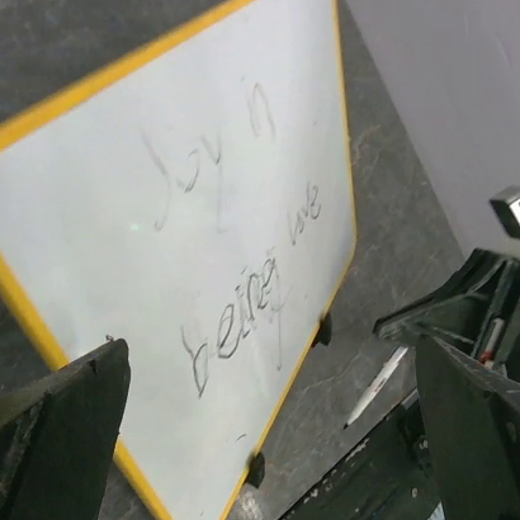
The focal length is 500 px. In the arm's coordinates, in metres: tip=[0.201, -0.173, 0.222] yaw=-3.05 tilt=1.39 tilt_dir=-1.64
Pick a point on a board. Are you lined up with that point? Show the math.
Board: at (164, 208)
Going straight down, the gripper lands at: (40, 442)
Gap right in the picture ≈ -0.012 m (measured in the arm's xy plane; from this camera angle, the point appears right of the landing spot)
Gap up in the picture ≈ 0.078 m
Picture right, in the arm's axes = (cos(yaw), sin(yaw)) = (cos(-3.05), sin(-3.05)) = (-0.996, -0.091)
Picture up, in the arm's axes = (-sin(yaw), cos(yaw)) = (0.091, -0.996)
Move = gap right × picture right + gap up × picture up = -0.012 × (-0.996, -0.091) + 0.078 × (0.091, -0.996) = (0.019, -0.077) m
New position = tip + move = (0.201, -0.173) + (0.019, -0.077) = (0.220, -0.250) m
Distance to move = √(0.019² + (-0.077)²) = 0.079 m
Lined up (within 0.02 m)? 0.079 ≥ 0.02, so no
